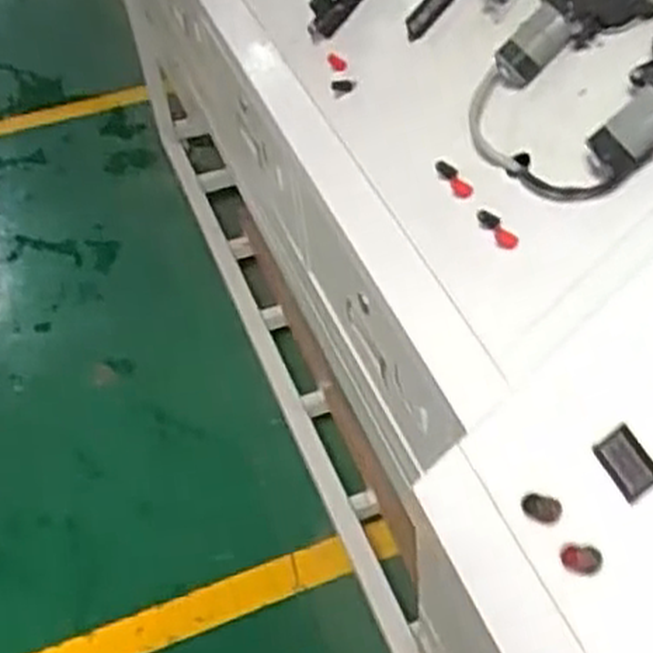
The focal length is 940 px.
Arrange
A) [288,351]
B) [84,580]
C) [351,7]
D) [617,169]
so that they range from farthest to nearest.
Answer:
1. [288,351]
2. [84,580]
3. [351,7]
4. [617,169]

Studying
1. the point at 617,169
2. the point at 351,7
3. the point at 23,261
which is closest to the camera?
the point at 617,169

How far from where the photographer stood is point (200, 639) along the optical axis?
1742 millimetres

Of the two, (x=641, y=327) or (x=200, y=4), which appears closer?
(x=641, y=327)

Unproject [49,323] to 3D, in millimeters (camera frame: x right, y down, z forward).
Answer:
(-648, -7, 2265)

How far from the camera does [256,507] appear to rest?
1.997m

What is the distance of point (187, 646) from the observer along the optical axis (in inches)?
68.55

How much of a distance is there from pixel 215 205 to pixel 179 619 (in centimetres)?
101.2

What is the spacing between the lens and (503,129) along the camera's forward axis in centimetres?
80.6

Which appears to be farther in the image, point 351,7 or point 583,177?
point 351,7

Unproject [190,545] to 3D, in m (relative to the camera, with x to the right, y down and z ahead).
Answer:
(-0.277, 0.447, 1.962)

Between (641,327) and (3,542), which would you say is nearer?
(641,327)

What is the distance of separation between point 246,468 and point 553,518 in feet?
4.842

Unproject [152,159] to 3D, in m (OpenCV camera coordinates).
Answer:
(-0.459, -0.442, 2.522)

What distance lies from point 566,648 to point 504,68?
0.485 meters

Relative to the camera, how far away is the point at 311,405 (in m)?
1.839

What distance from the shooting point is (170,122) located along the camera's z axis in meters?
2.612

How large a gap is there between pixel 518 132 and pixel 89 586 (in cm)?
144.6

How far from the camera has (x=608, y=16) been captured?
30.28 inches

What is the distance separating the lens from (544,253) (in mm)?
752

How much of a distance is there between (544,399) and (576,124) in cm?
24.8

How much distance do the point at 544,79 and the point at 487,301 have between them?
201mm

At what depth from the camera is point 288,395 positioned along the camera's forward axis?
6.371ft
